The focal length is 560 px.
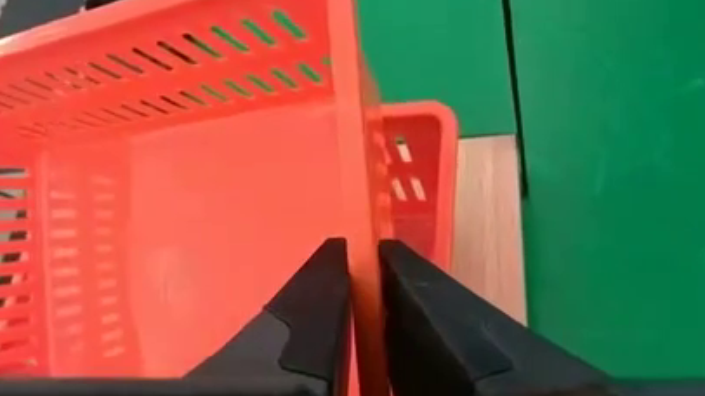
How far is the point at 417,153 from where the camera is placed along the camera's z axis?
0.17 meters

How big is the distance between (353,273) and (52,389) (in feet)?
0.22

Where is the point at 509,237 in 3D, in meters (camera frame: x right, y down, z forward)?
(0.053, 0.013, 0.197)

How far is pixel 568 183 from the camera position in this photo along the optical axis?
0.25 m

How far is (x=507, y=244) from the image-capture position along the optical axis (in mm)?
196

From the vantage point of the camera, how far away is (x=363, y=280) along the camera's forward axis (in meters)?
0.10

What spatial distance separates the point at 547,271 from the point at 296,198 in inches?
4.64

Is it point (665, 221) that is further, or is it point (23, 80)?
point (665, 221)

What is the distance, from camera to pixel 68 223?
19.7cm

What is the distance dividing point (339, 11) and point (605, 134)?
18.4 centimetres

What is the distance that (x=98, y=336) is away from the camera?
196mm

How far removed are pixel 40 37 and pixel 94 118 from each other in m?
0.05

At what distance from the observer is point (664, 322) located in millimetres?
217

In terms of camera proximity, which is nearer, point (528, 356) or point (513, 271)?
point (528, 356)

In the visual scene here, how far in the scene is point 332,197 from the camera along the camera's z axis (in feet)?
0.56

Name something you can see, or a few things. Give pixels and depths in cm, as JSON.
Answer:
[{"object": "red-orange basket", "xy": [103, 205], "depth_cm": 19.8}]

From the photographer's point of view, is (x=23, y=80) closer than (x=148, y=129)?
Yes

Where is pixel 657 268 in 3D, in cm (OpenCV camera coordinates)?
(11.7, 2.7, 22.5)
